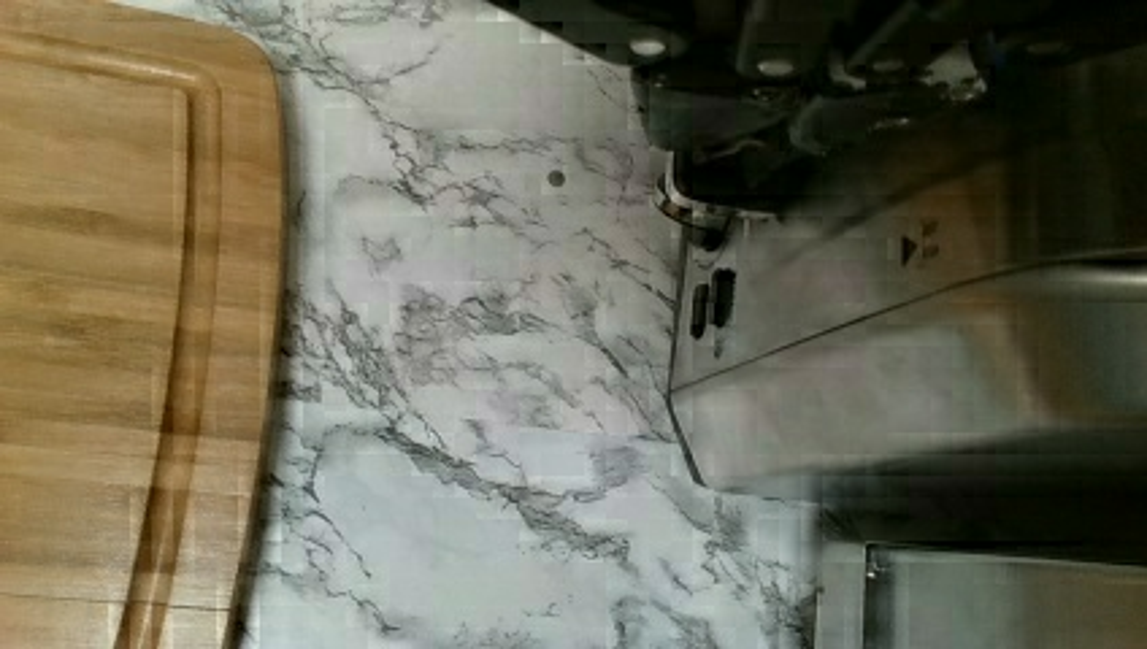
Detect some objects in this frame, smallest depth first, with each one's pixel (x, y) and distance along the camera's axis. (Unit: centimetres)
1. metallic silver box: [956, 290], 13.7 cm
2. metallic silver box: [872, 596], 21.6 cm
3. wooden cutting board: [142, 177], 23.8 cm

